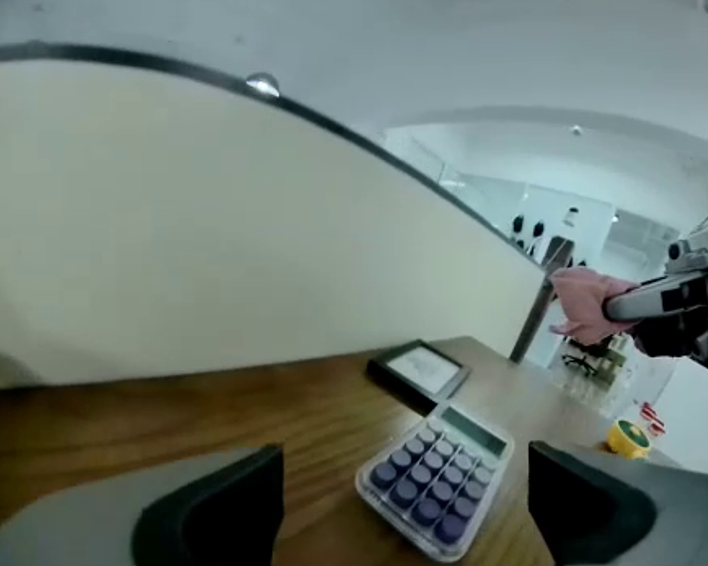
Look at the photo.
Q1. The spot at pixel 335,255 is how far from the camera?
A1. 29.3 centimeters

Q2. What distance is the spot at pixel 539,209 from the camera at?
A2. 276.6 centimeters

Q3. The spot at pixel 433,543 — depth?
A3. 9.8 centimeters

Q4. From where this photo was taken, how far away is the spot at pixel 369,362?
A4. 32.0 centimeters

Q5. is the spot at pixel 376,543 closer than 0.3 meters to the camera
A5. yes

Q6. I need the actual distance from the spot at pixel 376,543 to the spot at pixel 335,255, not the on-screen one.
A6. 27.6 centimeters

